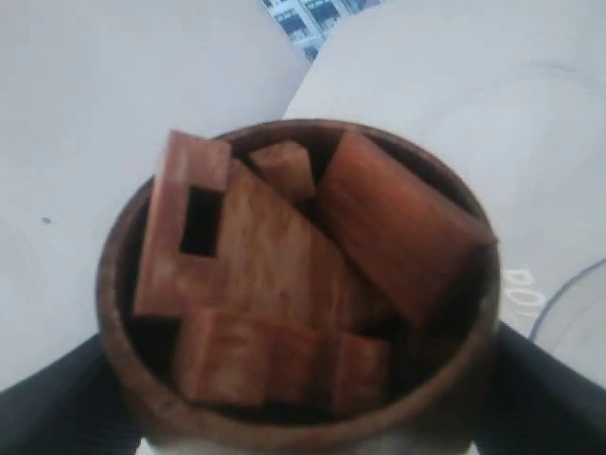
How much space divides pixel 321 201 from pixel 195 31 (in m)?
0.560

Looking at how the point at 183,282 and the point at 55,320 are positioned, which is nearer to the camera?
the point at 183,282

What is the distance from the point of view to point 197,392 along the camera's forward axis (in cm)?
7.2

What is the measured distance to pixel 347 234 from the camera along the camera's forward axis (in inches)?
4.01

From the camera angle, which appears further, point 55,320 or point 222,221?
point 55,320

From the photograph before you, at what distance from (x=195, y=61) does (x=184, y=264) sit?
1.864 ft

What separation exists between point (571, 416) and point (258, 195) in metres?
0.065

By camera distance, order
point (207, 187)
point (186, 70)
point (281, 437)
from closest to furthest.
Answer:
1. point (281, 437)
2. point (207, 187)
3. point (186, 70)

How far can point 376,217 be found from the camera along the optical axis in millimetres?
96

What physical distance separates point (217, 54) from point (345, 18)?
0.686 feet

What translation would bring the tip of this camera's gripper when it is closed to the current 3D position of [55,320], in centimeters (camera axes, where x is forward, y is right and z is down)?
(38.5, -26.6, 9.1)

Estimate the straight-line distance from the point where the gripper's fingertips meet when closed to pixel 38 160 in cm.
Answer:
46.6

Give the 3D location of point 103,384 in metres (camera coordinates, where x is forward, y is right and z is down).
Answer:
(0.083, -0.035, 0.031)

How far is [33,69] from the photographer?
1.584ft

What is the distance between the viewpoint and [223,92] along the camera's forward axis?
0.631 metres

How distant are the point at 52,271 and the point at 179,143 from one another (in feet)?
1.581

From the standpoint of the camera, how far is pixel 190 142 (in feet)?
0.300

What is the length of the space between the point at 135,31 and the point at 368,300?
1.784ft

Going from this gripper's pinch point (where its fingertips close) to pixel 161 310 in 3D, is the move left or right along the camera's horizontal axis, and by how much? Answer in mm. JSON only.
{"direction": "left", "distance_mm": 25}

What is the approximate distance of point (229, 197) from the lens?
0.301ft

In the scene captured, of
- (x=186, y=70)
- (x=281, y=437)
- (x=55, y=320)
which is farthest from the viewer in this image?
(x=186, y=70)

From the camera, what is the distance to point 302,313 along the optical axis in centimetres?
9.2

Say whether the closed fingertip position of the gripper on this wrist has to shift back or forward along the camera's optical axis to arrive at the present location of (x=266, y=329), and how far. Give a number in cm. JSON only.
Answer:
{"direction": "back", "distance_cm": 3.9}

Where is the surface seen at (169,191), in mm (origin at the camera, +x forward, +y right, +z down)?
(85, -24, -3)

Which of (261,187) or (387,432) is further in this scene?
(261,187)

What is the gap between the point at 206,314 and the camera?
76 mm

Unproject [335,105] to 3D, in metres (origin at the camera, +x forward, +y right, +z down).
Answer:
(0.564, 0.041, -0.122)
